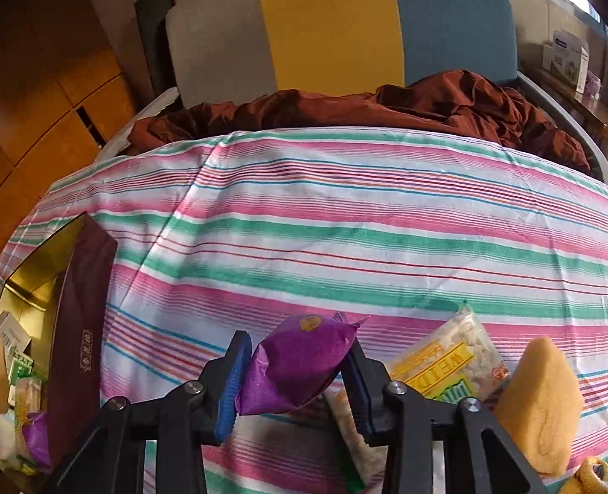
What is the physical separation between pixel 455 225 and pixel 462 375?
11.9 centimetres

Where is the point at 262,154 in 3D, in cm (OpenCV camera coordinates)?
(-4.3, -9.9, 26.6)

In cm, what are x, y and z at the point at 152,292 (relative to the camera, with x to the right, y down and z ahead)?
(-12.6, 3.6, 19.0)

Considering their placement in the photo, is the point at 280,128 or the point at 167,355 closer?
the point at 167,355

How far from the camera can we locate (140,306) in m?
0.181

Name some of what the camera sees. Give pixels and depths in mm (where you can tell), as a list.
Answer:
- striped bed sheet [342, 225]: 193 mm
- brown quilt [385, 106]
- yellow label [449, 361]: 109 mm
- padded headboard [329, 29]

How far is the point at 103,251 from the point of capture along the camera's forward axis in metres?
0.205

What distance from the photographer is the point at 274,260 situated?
18.3 centimetres

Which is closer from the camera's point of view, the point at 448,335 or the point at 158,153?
the point at 448,335

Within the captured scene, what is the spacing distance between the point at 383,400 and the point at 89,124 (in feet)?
4.511

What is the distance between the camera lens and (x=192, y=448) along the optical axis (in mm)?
47

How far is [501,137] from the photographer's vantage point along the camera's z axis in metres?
0.332

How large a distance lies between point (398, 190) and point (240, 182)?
145 mm

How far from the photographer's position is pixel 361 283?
16.5cm

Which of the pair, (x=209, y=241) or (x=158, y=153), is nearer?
(x=209, y=241)

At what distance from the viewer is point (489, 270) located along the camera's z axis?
15.4cm

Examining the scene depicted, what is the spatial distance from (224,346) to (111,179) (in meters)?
0.385

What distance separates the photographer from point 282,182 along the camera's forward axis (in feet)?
0.766
